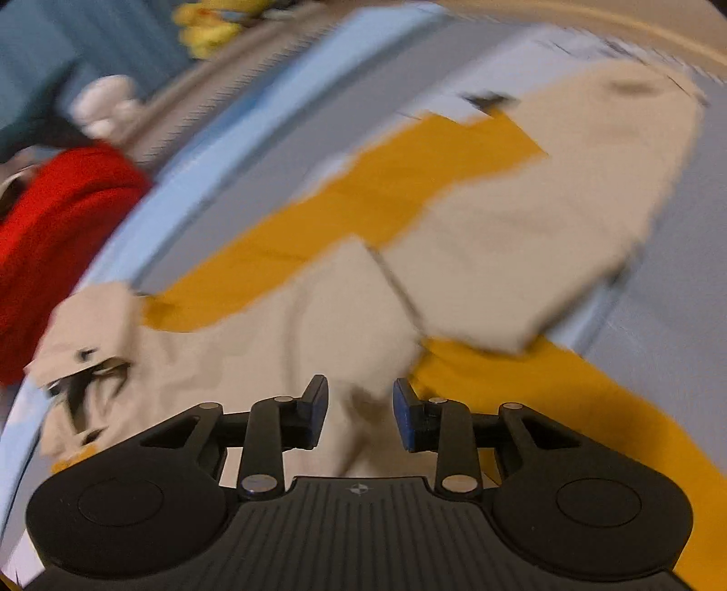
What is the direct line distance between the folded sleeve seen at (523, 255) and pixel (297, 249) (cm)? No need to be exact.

21 centimeters

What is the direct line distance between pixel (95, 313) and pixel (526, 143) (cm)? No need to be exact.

57 centimeters

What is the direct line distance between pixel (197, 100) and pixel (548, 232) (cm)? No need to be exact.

108 centimeters

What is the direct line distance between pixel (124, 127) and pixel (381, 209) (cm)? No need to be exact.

101 centimeters

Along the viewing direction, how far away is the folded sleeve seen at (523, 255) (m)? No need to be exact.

0.21 meters

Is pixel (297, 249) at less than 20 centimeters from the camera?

nope

